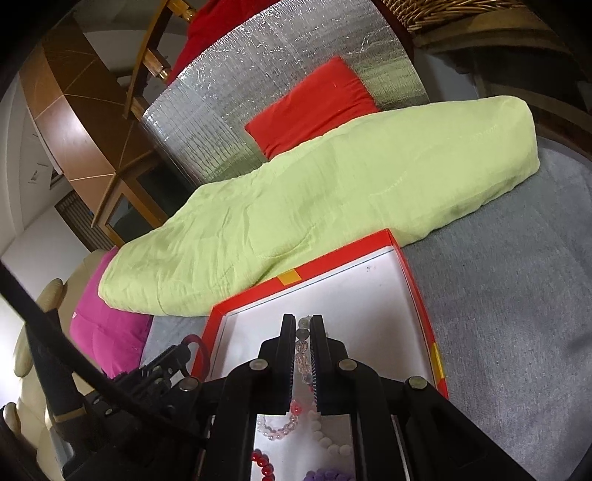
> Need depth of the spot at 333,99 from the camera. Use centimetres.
Approx. 53.9 cm
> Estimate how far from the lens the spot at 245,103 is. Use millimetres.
Approx. 648 mm
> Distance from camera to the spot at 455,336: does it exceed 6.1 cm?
Yep
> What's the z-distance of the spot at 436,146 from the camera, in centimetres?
Approx. 19.3 cm
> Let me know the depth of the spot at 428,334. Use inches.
Approx. 5.1 in
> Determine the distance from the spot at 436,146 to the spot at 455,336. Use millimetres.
Approx. 194 mm
